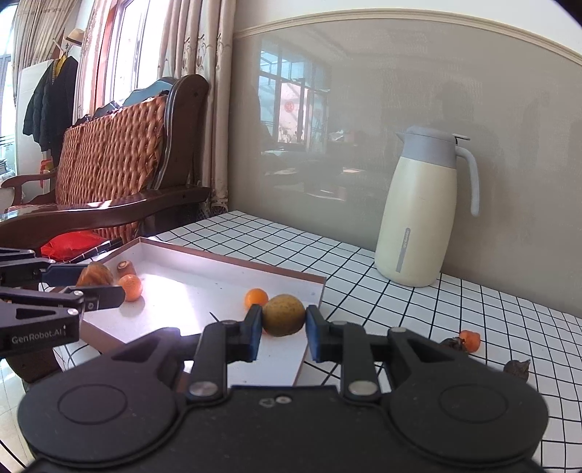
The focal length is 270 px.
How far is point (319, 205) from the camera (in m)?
0.66
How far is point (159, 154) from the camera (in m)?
0.67
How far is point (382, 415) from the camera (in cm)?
4.7
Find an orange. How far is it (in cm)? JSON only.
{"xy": [255, 296], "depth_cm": 34.9}
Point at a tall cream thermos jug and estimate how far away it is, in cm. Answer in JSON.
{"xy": [421, 202], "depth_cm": 39.6}
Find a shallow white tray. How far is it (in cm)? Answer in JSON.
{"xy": [188, 285], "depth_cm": 40.2}
